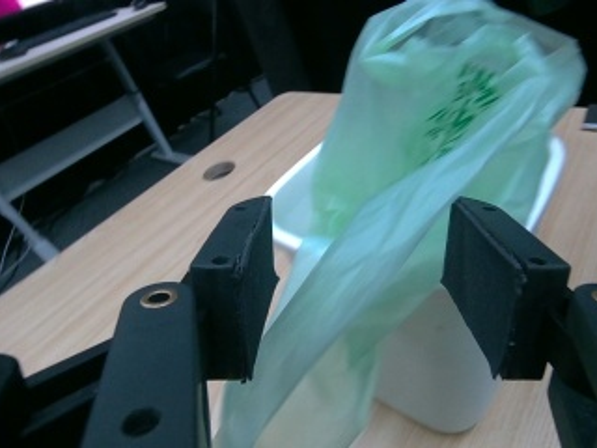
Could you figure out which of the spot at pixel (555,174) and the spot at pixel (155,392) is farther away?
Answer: The spot at pixel (555,174).
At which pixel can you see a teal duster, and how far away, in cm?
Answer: Not visible.
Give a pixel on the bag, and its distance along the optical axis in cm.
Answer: (439,122), 16 cm
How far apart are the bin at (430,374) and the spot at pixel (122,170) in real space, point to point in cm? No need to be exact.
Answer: Approx. 241 cm.
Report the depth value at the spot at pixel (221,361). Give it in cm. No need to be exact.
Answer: Approx. 8 cm.
